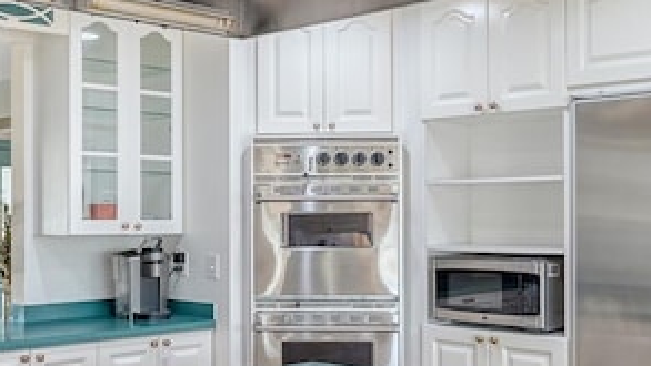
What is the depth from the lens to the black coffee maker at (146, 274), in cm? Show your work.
Edge pixels: (155, 239), (155, 318)
Physical size across the view ≈ 36.5 cm
Size in the image = 318 − 239 = 79 px
Focal length ≈ 890 px
Depth = focal length × physical size ÷ size in the image = 890 × 36.5 ÷ 79 = 411.2 cm
